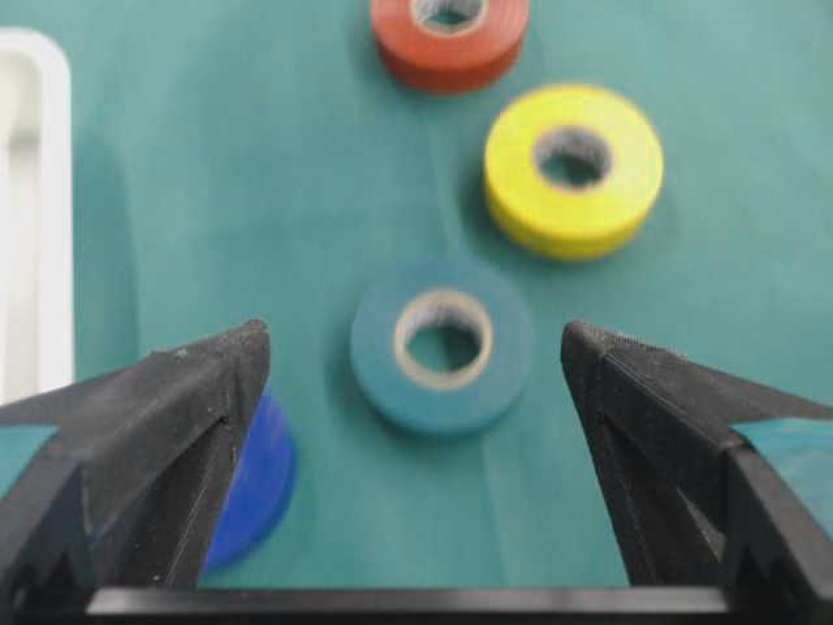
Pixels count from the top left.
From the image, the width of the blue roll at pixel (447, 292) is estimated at 7 centimetres.
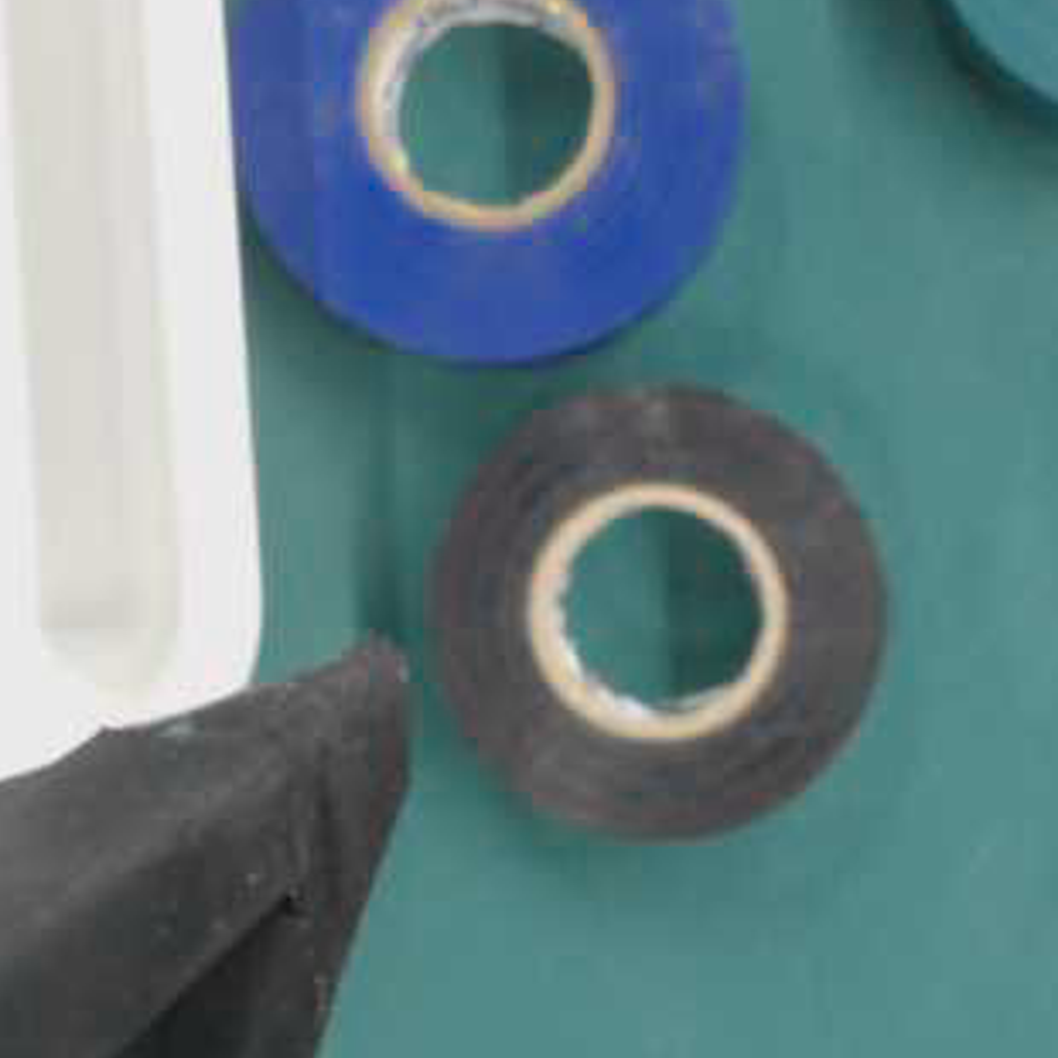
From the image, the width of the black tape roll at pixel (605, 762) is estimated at 7 centimetres.
